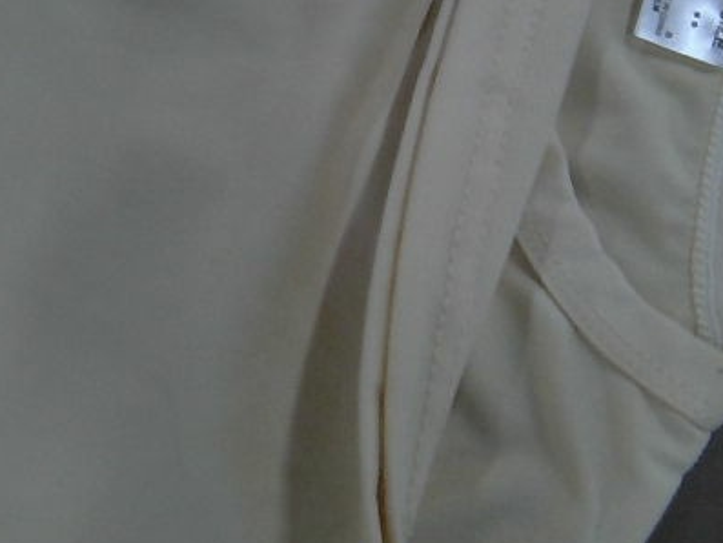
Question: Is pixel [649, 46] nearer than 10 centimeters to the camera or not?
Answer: no

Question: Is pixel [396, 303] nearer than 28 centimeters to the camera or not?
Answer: yes

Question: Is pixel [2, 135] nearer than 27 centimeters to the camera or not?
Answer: yes

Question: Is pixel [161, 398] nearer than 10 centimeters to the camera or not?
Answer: no

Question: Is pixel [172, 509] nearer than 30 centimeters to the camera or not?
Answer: yes

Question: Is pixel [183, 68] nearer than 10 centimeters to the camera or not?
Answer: no

